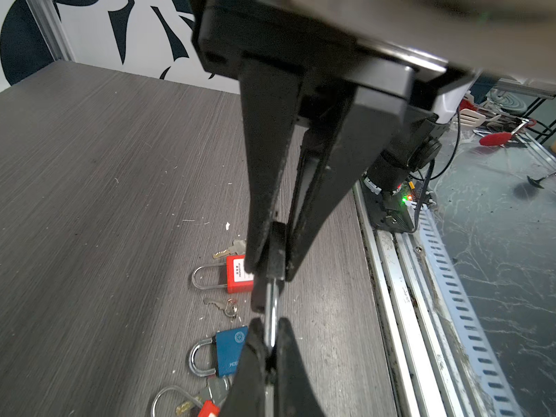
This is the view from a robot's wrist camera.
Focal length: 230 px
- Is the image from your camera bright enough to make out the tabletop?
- Yes, the scene is lit well enough to see the wood-grain pattern of the tabletop clearly.
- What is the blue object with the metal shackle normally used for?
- It is a padlock, normally used to lock things shut so that they can't be opened without a key.
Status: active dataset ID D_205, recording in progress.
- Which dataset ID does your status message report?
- The status message reports dataset ID D_205.
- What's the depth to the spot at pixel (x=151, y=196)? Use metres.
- 0.351 m
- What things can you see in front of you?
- I can see a black gripper, red and blue padlocks, some keys, a dark wood-grain tabletop and metal rails along its edge.
